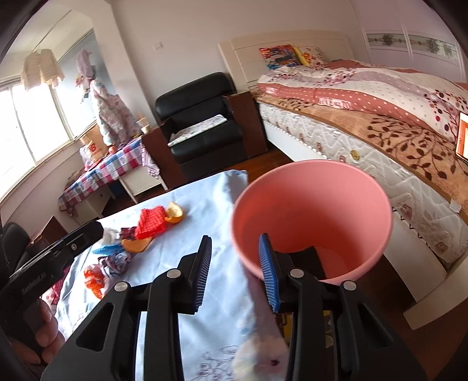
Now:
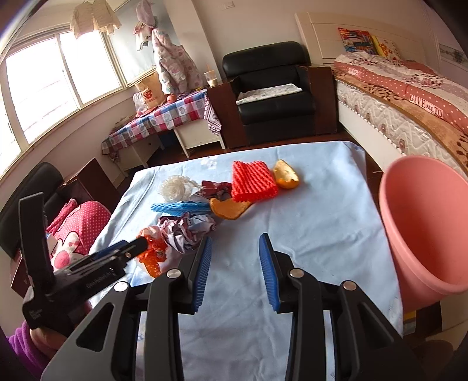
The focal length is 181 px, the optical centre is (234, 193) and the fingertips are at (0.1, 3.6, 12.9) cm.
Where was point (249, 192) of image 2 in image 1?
[145, 231]
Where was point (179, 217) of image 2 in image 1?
[109, 255]
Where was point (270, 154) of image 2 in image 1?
[168, 197]
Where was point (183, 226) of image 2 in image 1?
[108, 261]
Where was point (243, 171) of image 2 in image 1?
[145, 216]
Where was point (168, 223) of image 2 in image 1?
[101, 260]
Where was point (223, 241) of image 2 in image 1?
[135, 267]
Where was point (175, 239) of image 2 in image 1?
[104, 270]
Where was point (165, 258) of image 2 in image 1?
[103, 284]
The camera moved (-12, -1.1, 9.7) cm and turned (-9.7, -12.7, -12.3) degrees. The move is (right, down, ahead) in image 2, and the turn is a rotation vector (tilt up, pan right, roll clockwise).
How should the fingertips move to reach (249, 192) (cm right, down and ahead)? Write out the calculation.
Match in image 1: (145, 231)
Lens distortion: too large to triangulate
Estimated depth ~ 24.1 cm
Right of the camera = (x - centre x) * depth / focal length = (249 - 234) * 24.1 / 181 = 2.0 cm
Down from the camera = (y - centre y) * depth / focal length = (192 - 193) * 24.1 / 181 = -0.1 cm
From the fingertips = (right, down, depth) - fingertips = (2.0, -0.1, 24.1) - (0.1, 3.6, 12.9) = (1.9, -3.7, 11.2) cm
Between the fingers? no
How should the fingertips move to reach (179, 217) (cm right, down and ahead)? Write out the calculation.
Match in image 1: (109, 255)
Lens distortion: too large to triangulate
Estimated depth ~ 24.8 cm
Right of the camera ~ -7.9 cm
Down from the camera ~ 3.4 cm
From the fingertips = (right, down, depth) - fingertips = (-7.9, 3.4, 24.8) - (0.1, 3.6, 12.9) = (-8.0, -0.2, 11.9) cm
Between the fingers? no
